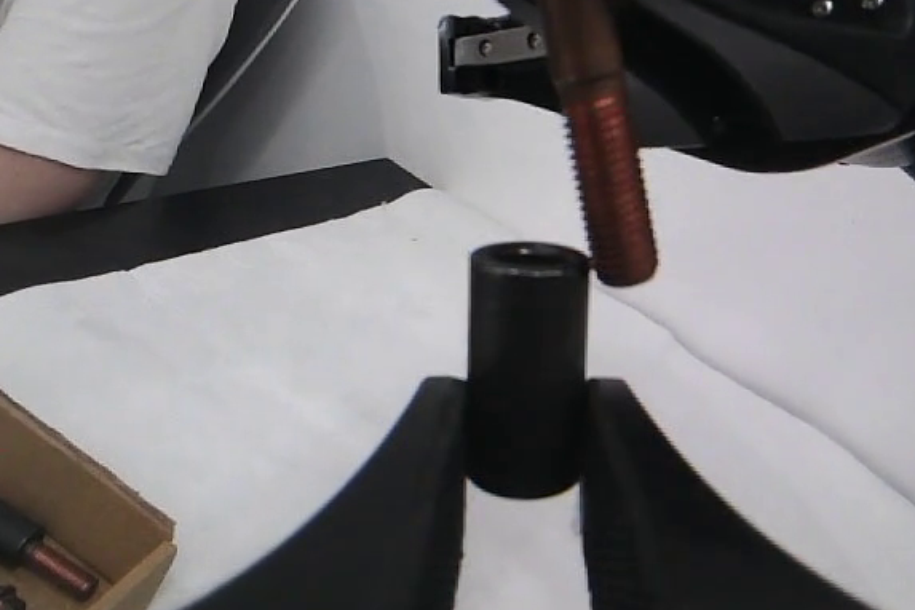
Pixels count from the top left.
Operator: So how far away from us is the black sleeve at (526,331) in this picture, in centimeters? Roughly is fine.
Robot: 11 centimeters.
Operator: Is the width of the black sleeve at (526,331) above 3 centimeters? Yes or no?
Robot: No.
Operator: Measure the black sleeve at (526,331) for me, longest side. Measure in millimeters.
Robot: 35 millimeters.
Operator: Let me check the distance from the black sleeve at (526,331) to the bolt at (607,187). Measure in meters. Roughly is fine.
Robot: 0.02 meters.
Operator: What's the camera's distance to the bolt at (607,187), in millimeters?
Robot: 103 millimeters.
